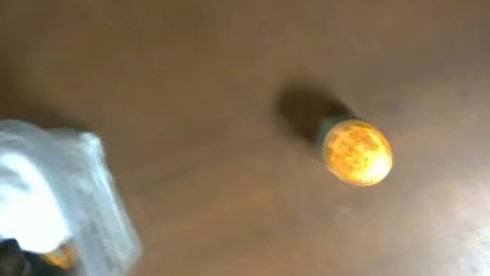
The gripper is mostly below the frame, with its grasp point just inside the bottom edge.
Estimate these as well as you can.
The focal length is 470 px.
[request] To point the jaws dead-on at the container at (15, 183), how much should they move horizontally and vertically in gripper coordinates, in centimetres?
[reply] left: 12.6 cm, down: 7.9 cm
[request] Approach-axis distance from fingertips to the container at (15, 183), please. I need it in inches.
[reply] 5.5 in
